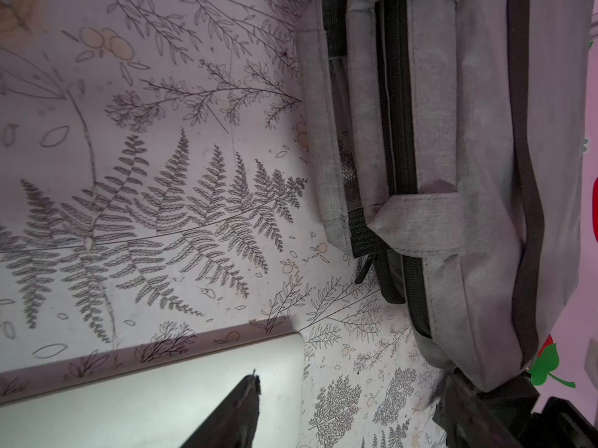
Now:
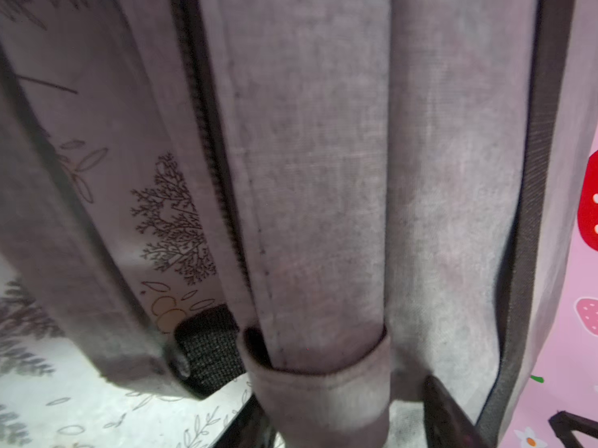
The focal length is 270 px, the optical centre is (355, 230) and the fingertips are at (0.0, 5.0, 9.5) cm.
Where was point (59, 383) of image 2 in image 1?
[293, 229]
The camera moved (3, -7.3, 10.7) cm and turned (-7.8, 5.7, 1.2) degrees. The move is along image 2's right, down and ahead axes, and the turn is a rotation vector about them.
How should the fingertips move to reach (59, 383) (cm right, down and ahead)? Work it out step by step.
Same point in image 1: (293, 229)
Lens distortion: small
With the camera's turn undone = (293, 229) rotated by (7.8, -5.7, -1.2) degrees = (263, 193)
Shift in x = 263 - 59 = 204 px
Pixels from centre = 263 - 355 = -92 px
Depth = (focal length · move right - pixels from centre · move ahead) / shift = (270 · 3 - (-92) · 10.7) / 204 = (810 - (-984.4)) / 204 = 1794.4 / 204 = 8.8 cm
Right of the camera ≈ -9.7 cm
Down from the camera ≈ 4.7 cm
From the fingertips = (right, down, depth) - fingertips = (-9.7, 4.7, 8.8) - (0.0, 5.0, 9.5) = (-9.7, -0.3, -0.7) cm
If I closed now, would that point be between the fingertips? no
